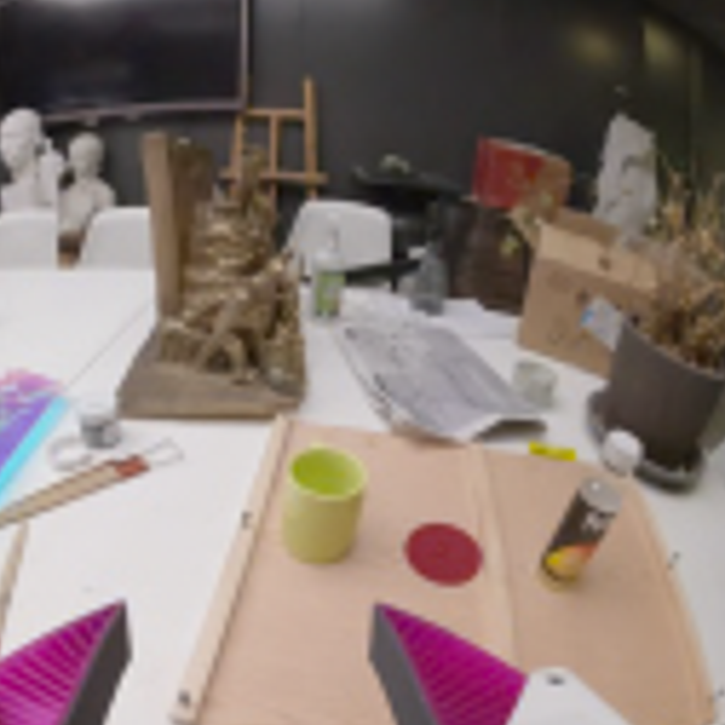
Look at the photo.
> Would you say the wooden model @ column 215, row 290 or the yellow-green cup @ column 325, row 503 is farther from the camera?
the wooden model
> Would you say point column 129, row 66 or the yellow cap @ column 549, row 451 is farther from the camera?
point column 129, row 66
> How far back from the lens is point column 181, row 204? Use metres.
0.724m
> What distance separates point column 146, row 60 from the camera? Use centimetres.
205.3cm
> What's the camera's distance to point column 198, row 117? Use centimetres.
228.6cm
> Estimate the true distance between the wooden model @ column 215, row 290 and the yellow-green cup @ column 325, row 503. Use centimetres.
44.5cm
